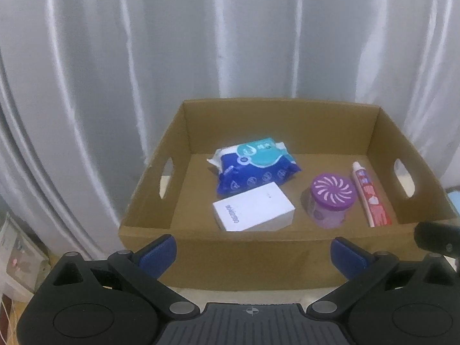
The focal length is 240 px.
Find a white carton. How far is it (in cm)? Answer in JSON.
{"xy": [253, 211], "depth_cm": 31.4}
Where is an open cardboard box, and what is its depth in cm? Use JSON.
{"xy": [201, 246], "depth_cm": 21.0}
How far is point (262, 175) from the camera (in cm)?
35.9
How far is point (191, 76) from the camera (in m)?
0.435
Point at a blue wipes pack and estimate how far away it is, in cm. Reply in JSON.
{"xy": [256, 168], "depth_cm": 34.8}
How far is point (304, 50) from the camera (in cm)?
41.9
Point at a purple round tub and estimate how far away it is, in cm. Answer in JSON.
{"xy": [331, 200], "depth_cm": 30.7}
